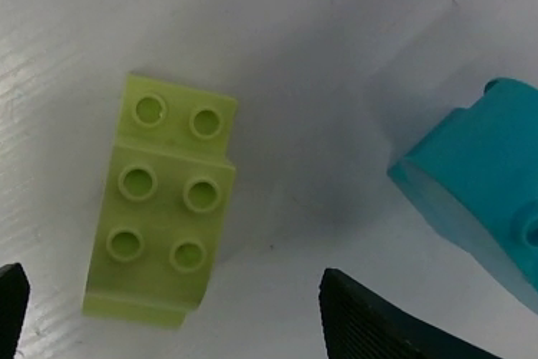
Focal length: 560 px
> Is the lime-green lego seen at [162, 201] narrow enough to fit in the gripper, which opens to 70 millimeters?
Yes
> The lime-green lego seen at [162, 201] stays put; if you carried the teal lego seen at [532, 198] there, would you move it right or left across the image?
Left
